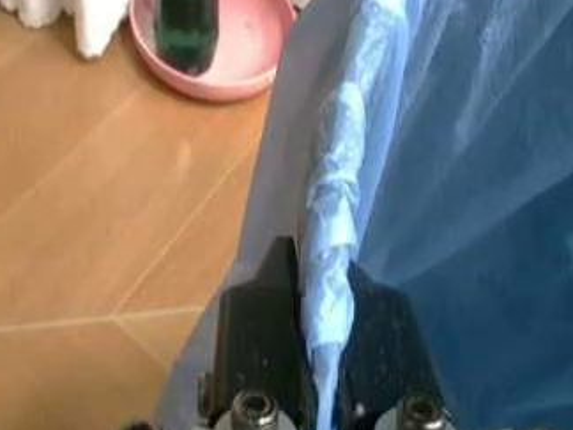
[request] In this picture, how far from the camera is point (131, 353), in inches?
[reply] 20.0 inches
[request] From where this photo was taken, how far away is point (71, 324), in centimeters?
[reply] 51.0 centimeters
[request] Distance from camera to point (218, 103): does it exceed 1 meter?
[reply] No
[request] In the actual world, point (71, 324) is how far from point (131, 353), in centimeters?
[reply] 5.9 centimeters
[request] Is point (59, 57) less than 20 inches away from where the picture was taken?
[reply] No
